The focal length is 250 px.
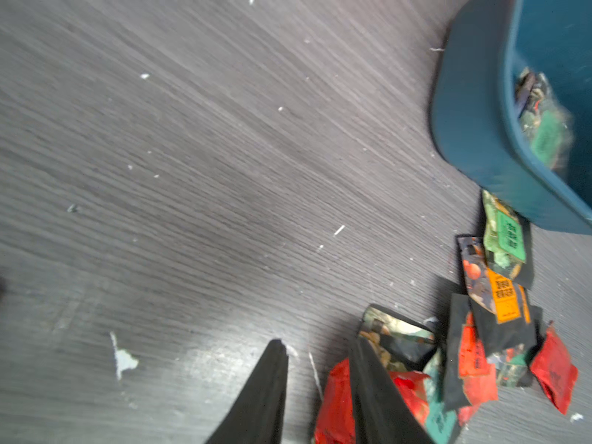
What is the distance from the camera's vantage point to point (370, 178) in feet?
0.57

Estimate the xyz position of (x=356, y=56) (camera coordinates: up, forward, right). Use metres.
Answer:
(0.109, 0.169, 0.043)

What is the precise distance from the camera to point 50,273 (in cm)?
11.2

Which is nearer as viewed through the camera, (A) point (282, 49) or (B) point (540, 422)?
(A) point (282, 49)

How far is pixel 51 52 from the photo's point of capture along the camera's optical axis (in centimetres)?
11.0

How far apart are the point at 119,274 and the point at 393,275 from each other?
0.17 m

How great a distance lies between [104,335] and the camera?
0.390ft

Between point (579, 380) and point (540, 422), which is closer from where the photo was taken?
point (540, 422)

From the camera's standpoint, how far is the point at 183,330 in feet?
0.43

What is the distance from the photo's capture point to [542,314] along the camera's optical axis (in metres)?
0.27

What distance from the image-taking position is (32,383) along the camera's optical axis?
0.11m

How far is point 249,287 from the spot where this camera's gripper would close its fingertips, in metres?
0.06

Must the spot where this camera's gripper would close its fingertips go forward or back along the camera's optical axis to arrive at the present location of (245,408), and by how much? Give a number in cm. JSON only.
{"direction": "back", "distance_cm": 3.2}

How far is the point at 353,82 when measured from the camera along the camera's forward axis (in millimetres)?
168

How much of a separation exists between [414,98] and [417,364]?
193mm

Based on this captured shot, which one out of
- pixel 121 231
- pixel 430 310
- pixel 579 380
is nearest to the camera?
pixel 121 231

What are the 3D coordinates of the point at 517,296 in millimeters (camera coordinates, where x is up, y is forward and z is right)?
(-64, 215, 202)

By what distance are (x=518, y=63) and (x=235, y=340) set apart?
34.8cm

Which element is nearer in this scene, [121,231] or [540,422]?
[121,231]

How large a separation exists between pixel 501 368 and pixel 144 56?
35.9 cm

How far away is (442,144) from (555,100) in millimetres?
199

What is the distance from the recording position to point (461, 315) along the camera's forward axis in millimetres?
189

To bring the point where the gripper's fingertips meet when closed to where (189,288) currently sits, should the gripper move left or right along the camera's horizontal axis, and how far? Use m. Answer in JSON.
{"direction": "left", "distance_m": 0.060}

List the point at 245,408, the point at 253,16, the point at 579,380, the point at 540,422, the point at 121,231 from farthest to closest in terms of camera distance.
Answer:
the point at 579,380 → the point at 540,422 → the point at 253,16 → the point at 121,231 → the point at 245,408

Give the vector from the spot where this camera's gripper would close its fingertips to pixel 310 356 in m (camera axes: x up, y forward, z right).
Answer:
(-0.031, 0.062, 0.004)

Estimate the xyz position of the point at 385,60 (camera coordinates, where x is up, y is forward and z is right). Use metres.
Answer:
(0.114, 0.179, 0.068)

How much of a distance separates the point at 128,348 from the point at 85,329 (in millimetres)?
19
